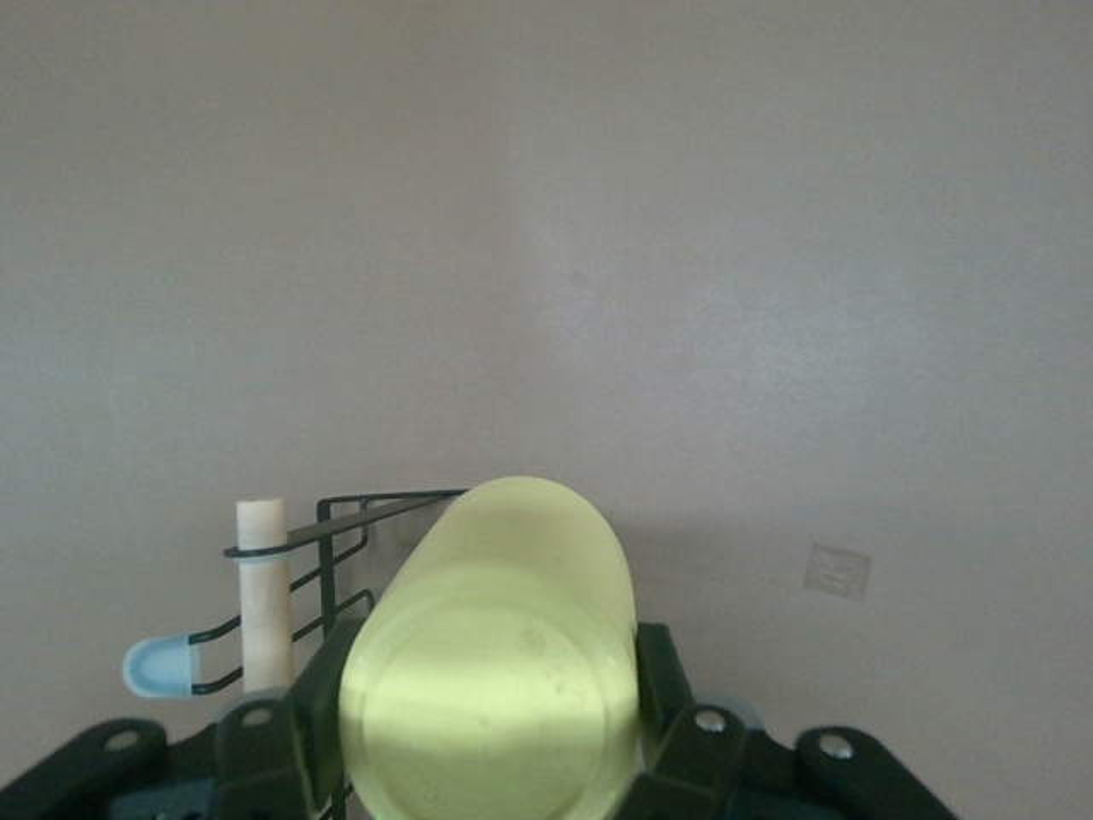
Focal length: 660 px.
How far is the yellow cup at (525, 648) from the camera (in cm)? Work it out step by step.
Real size ≈ 5.3 cm
Endpoints: (352, 648), (632, 648)
Size in pixels = 632 - 352 = 280 px
Distance = focal length × real size / size in pixels = 660 × 5.3 / 280 = 12.5 cm
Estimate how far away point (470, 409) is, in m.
0.359
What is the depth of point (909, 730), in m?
0.320
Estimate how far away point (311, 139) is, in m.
0.379
